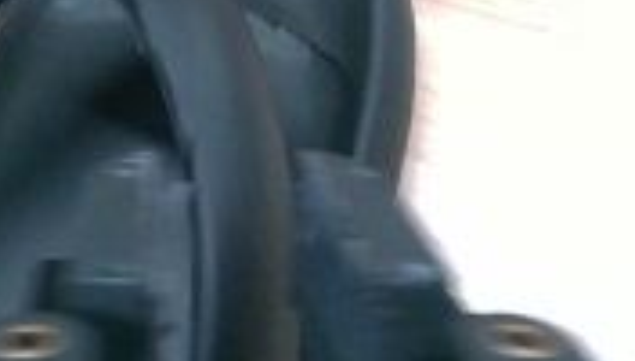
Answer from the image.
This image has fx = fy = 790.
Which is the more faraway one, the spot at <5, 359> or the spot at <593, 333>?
The spot at <593, 333>
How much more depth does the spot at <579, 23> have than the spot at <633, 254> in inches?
~1.2 in
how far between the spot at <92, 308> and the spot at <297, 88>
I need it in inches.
~5.0 in
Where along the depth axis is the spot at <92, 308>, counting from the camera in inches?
~2.9 in
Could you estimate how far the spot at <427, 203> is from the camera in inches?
~7.5 in
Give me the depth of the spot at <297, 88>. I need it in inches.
~7.7 in
